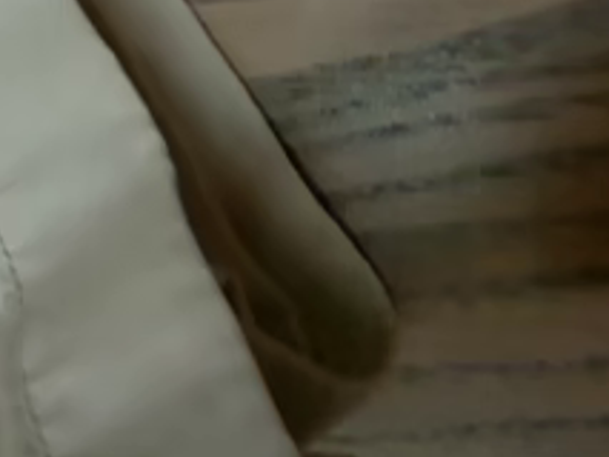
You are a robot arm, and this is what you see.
[request] At what distance from the camera does the point at (318, 389) appear?
a. 9.5 centimeters
b. 22.9 centimeters
c. 14.8 centimeters
d. 35.7 centimeters
[reply] c.
[request] distance from camera to the point at (273, 432)?
a. 7.9 centimeters
b. 14.9 centimeters
[reply] b.
[request] The point at (241, 307) is how far from the camera?
a. 21.1 centimeters
b. 10.2 centimeters
c. 30.3 centimeters
d. 14.7 centimeters
[reply] d.
[request] how far away is the point at (516, 207) from the camera in this shot
a. 13.7 centimeters
b. 9.5 centimeters
[reply] a.
